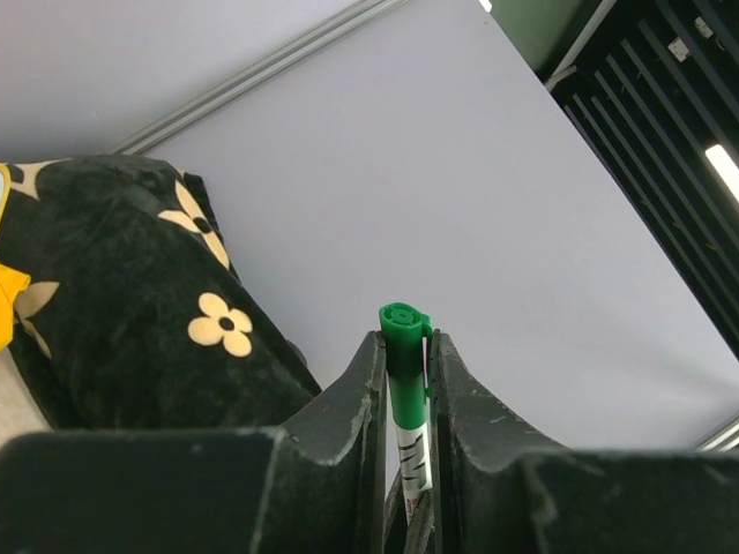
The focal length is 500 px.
Operator: Range to the surface at <477, 435>?
Robot: Depth: 77 mm.
Operator: Tell me how far into the scene the surface at <484, 276> sits, measured from the camera.
Robot: The camera is 896 mm from the surface at <484, 276>.
Operator: Let me know the depth of the surface at <326, 70>.
Robot: 948 mm from the camera.
Operator: Please tell me the depth of the green cap at <405, 341> as seen from the camera.
Robot: Estimated at 140 mm.
